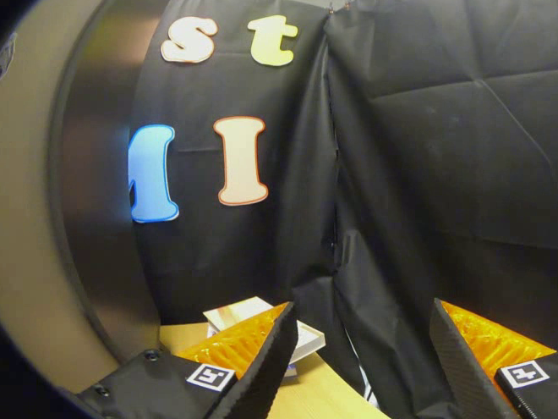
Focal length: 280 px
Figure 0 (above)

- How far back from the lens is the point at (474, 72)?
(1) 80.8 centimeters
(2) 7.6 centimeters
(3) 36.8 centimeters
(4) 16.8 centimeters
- (3) 36.8 centimeters
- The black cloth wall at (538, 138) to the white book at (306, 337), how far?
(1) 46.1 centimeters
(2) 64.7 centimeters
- (2) 64.7 centimeters
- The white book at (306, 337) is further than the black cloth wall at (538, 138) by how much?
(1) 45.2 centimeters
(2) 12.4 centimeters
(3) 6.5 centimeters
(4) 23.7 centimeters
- (4) 23.7 centimeters
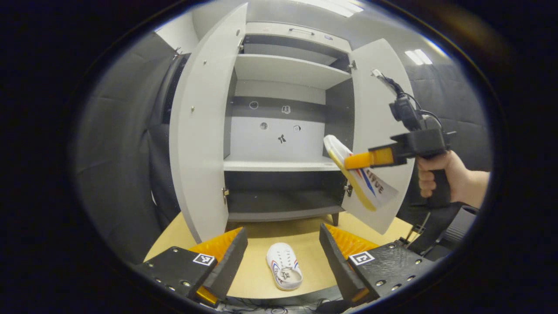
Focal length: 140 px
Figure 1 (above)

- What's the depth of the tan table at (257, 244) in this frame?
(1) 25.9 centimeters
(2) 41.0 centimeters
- (2) 41.0 centimeters
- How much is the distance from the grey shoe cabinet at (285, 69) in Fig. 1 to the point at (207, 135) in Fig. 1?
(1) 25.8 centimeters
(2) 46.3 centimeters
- (2) 46.3 centimeters
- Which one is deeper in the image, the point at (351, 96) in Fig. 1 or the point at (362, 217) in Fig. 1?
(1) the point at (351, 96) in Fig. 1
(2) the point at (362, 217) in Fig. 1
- (1) the point at (351, 96) in Fig. 1
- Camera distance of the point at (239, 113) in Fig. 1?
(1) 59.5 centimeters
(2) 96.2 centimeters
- (1) 59.5 centimeters
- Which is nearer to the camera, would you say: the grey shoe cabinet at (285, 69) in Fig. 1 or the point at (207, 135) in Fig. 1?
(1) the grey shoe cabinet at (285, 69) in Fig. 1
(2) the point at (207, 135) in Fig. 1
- (2) the point at (207, 135) in Fig. 1
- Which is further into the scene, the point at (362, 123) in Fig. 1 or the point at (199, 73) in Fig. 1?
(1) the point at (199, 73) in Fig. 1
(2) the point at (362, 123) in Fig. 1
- (2) the point at (362, 123) in Fig. 1
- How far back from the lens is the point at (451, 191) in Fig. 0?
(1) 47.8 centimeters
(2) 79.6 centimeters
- (1) 47.8 centimeters
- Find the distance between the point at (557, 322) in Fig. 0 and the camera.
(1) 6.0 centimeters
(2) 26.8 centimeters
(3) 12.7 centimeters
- (2) 26.8 centimeters
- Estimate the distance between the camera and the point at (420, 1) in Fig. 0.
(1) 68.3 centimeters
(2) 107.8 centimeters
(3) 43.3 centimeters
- (3) 43.3 centimeters
